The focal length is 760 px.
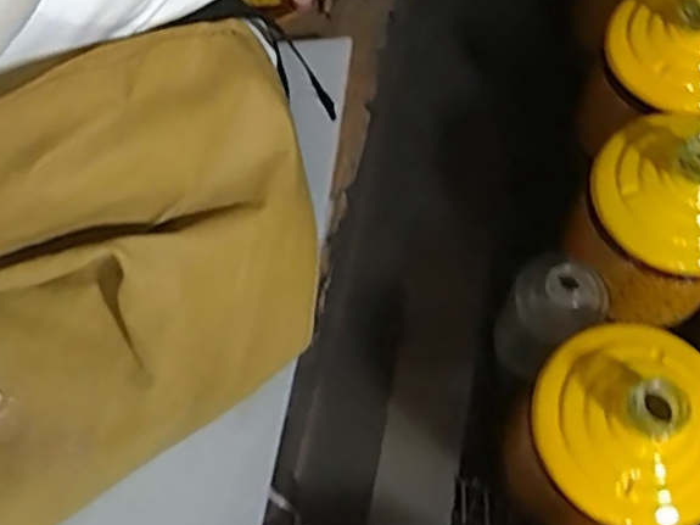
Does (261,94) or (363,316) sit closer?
(261,94)

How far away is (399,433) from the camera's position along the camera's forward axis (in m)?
0.511

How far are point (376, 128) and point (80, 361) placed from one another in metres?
0.306

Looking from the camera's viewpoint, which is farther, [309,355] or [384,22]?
[384,22]

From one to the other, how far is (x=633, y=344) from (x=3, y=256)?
31.0 centimetres

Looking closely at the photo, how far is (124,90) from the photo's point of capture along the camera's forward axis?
312 millimetres

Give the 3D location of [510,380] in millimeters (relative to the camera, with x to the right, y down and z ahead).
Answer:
(107, 78, 505)

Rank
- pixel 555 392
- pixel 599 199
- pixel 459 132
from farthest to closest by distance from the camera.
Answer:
pixel 459 132 → pixel 599 199 → pixel 555 392

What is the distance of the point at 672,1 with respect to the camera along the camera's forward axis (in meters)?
0.456

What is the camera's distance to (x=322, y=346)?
52.6 cm

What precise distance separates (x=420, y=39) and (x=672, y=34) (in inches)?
9.26

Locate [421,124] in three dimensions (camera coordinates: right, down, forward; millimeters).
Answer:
(57, -110, 603)

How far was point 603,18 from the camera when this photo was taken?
0.618m

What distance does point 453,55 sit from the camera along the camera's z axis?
2.054ft

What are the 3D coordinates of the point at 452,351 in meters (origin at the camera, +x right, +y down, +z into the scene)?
(0.070, 0.061, 0.519)

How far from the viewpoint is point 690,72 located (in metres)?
0.441

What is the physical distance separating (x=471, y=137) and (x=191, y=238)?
0.304m

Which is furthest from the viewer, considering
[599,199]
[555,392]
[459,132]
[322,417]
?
[459,132]

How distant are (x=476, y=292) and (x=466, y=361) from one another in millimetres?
50

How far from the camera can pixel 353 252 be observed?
55.6cm

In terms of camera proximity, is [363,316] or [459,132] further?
[459,132]

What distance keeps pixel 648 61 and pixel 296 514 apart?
1.141 feet

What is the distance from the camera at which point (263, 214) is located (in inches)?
15.19
